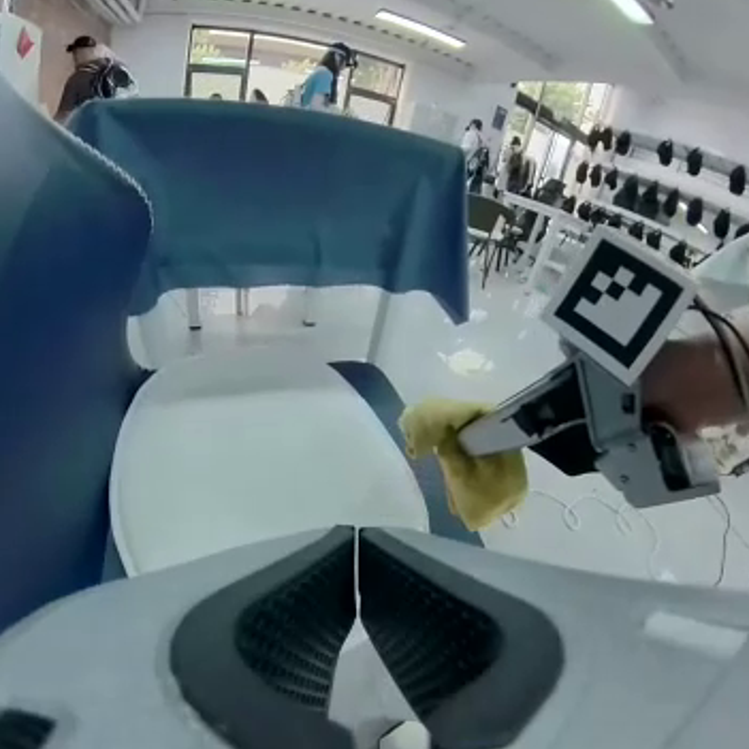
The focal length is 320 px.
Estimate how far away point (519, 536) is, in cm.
79.2
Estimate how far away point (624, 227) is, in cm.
257.6
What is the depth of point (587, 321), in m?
0.153
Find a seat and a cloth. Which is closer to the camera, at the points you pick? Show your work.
Seat: pixel (250, 474), depth ≈ 30.9 cm
Cloth: pixel (466, 461), depth ≈ 25.4 cm
Comparison: 25.4 < 30.9
Closer: cloth
